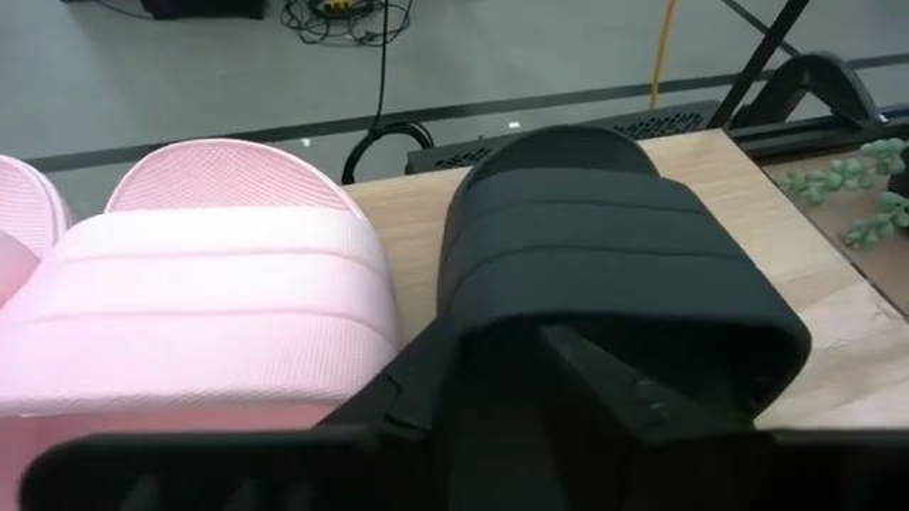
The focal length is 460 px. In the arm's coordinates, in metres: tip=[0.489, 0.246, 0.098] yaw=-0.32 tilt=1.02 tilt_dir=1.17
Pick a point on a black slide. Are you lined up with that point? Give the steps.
Black slide: at (611, 243)
Going straight down, the gripper lands at: (500, 339)
Offset right in the picture ≈ 0.029 m
Offset up in the picture ≈ 0.025 m
Picture right, in the arm's axes = (cos(yaw), sin(yaw)) = (cos(-0.32), sin(-0.32)) = (0.949, -0.315)
Picture up, in the arm's axes = (-sin(yaw), cos(yaw)) = (0.315, 0.949)
Move = offset right * picture right + offset up * picture up = 0.029 * (0.949, -0.315) + 0.025 * (0.315, 0.949) = (0.035, 0.015) m
Goal = tip + move = (0.489, 0.246) + (0.035, 0.015) = (0.524, 0.261) m
Length of the move = sqrt(0.035^2 + 0.015^2) = 0.038 m
Lined up (within 0.02 m)? 0.038 >= 0.02, so no
